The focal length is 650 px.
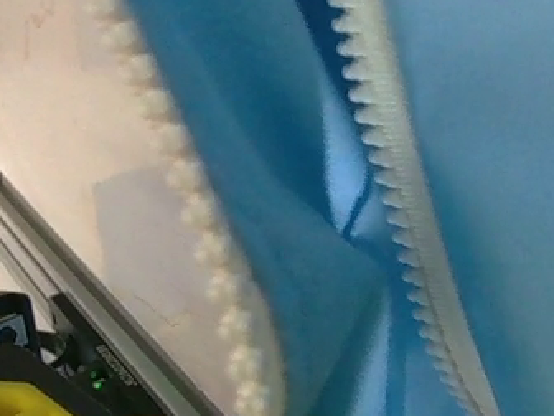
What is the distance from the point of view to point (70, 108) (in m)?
0.332

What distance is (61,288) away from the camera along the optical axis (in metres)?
0.431

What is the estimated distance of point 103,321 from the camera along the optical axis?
38.3 cm

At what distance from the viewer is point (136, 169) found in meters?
0.285

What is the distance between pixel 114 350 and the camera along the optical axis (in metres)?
0.367

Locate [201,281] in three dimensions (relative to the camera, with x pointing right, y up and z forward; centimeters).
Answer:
(-3.1, -3.0, 26.5)

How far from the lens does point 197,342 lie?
28.6 centimetres

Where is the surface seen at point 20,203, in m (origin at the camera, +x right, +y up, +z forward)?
(-0.205, 0.003, 0.502)

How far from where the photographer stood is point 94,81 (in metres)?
0.295

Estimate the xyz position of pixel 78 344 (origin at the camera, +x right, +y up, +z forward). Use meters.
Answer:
(-0.128, -0.088, 0.407)

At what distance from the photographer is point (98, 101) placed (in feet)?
0.980

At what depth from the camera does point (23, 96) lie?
39.1 centimetres
